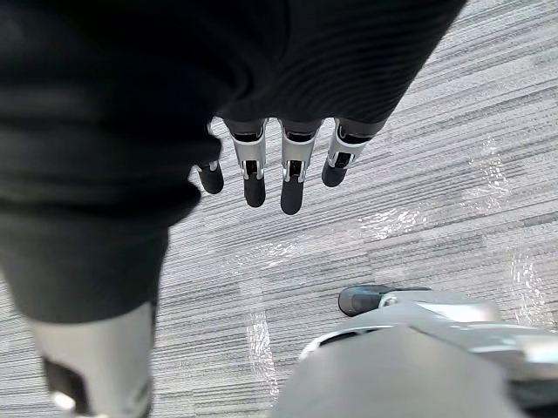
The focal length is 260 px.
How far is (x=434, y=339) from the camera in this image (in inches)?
4.82

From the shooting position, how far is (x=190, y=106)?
45 millimetres

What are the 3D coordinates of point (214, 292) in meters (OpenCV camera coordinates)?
(-0.137, 0.181, 0.640)

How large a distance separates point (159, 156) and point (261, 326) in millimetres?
600

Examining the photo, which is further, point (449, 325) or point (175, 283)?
point (175, 283)

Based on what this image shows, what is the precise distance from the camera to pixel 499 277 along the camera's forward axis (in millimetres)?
464

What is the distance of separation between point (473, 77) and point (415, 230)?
330mm

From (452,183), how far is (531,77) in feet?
0.82

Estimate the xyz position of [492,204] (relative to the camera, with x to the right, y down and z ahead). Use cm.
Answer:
(40.4, -2.4, 48.2)

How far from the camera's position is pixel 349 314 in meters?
0.51

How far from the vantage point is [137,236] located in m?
0.05

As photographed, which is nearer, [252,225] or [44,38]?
[44,38]

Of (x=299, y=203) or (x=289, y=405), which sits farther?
(x=299, y=203)

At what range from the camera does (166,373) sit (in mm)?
653

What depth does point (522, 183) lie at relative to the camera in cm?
47.2

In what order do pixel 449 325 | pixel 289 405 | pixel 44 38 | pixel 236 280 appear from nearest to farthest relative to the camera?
pixel 44 38 < pixel 289 405 < pixel 449 325 < pixel 236 280

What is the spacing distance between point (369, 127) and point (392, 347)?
0.10 meters

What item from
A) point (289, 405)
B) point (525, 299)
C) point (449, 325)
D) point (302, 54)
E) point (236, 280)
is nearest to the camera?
point (302, 54)

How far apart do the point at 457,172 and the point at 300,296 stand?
1.296ft

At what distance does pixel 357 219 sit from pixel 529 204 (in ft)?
0.96

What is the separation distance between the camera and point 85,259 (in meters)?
0.05

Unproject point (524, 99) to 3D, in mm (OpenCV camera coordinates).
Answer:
(477, -222, 490)

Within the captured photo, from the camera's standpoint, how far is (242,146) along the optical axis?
0.398 ft
